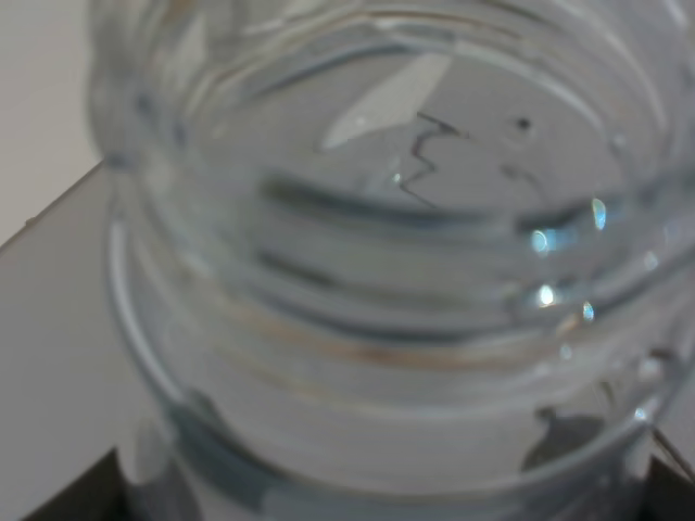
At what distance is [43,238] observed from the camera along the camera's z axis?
286 millimetres

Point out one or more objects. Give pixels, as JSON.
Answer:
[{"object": "clear bottle", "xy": [380, 272]}]

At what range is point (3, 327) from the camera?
271mm
